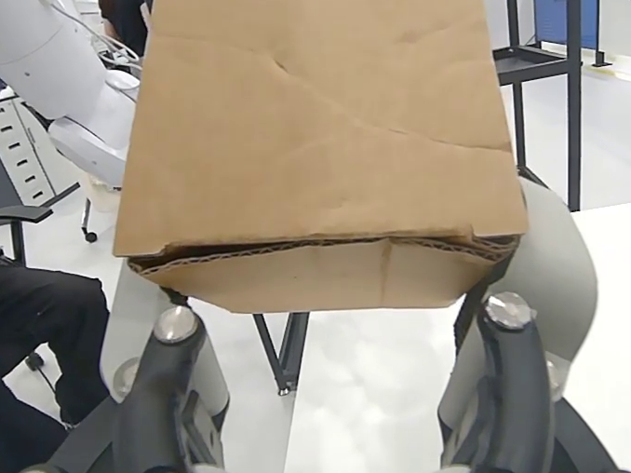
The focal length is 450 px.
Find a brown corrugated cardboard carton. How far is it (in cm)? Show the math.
Pixel: (316, 103)
Endpoints: (131, 137), (506, 120)
Apparent size = sqrt((506 - 131)^2 + (137 - 120)^2) = 375 px
Real size: about 7.7 cm
Depth = focal length * real size / apparent size = 450 * 7.7 / 375 = 9.2 cm
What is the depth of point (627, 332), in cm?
40.1
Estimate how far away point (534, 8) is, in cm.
366.5
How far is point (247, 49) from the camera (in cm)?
9.8
